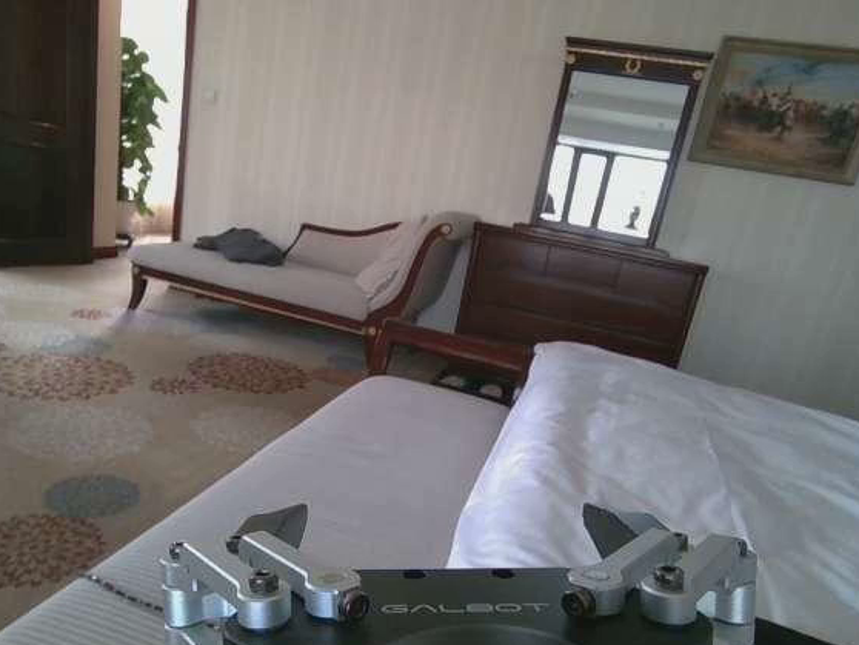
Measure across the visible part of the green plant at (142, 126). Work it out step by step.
Real size ≈ 127.8 cm
Edges: (140, 213), (144, 51)
Apparent size = sqrt((144 - 140)^2 + (213 - 51)^2) = 162 px
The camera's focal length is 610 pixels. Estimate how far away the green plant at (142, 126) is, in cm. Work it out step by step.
Distance = focal length * real size / apparent size = 610 * 127.8 / 162 = 481.2 cm
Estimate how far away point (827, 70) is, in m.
2.95
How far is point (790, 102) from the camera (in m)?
3.02
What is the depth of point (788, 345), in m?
3.28
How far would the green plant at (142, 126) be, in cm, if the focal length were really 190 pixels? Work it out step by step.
Distance = focal length * real size / apparent size = 190 * 127.8 / 162 = 149.9 cm
